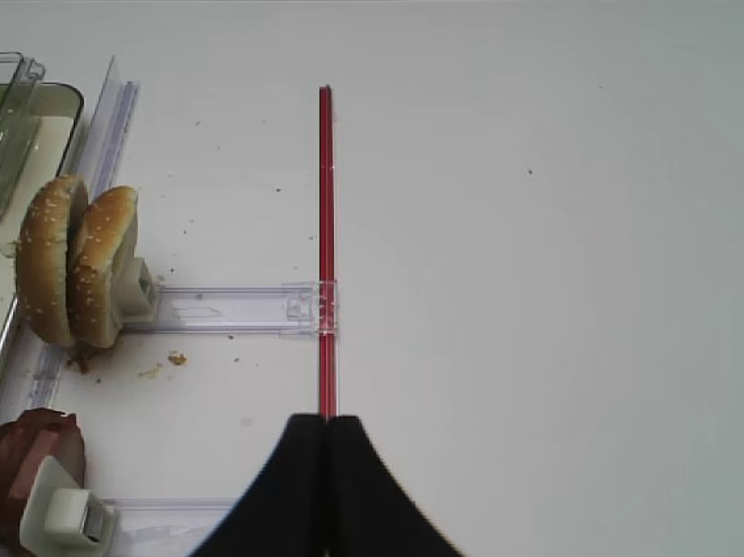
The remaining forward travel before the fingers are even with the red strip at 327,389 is 0.209 metres.
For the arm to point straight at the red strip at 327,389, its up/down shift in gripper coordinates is 0.118 metres down.
